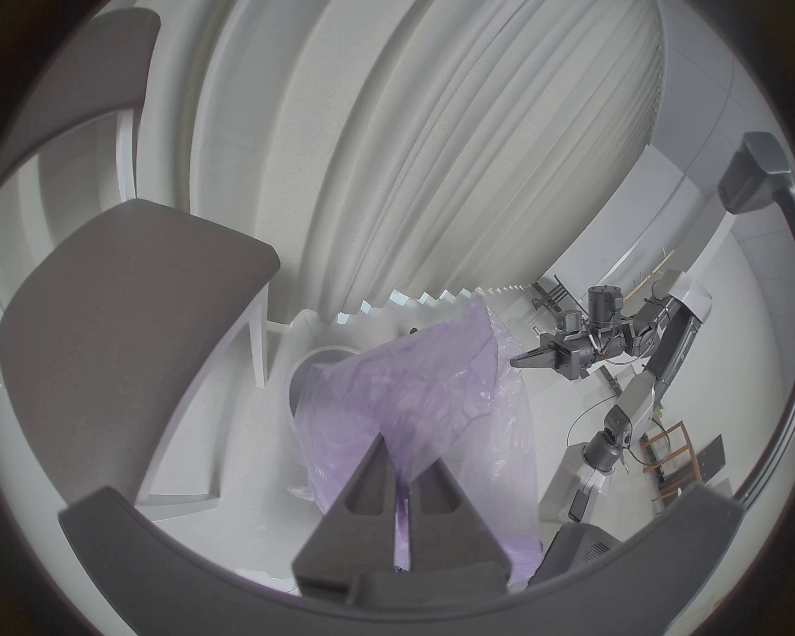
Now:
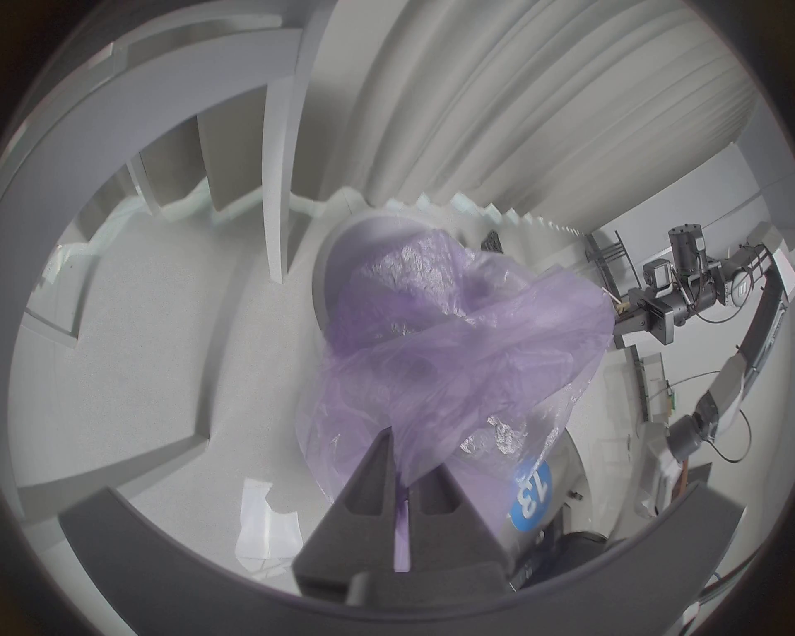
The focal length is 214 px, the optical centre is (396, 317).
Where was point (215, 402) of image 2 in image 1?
[225, 471]
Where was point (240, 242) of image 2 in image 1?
[233, 359]
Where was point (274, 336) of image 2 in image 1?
[262, 425]
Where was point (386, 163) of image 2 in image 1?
[329, 292]
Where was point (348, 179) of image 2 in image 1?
[305, 305]
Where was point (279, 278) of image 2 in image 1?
[262, 384]
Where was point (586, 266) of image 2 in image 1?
[537, 312]
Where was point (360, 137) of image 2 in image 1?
[307, 278]
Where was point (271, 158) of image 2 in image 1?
[253, 329]
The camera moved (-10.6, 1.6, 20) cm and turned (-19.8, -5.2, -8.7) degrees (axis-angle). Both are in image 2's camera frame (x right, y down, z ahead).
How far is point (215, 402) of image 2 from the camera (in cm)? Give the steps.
Match in image 1: (225, 471)
Lens distortion: too large to triangulate
Depth ≈ 27.5 cm
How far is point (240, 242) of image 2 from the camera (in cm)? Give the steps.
Match in image 1: (233, 359)
Lens distortion: too large to triangulate
Depth ≈ 38.7 cm
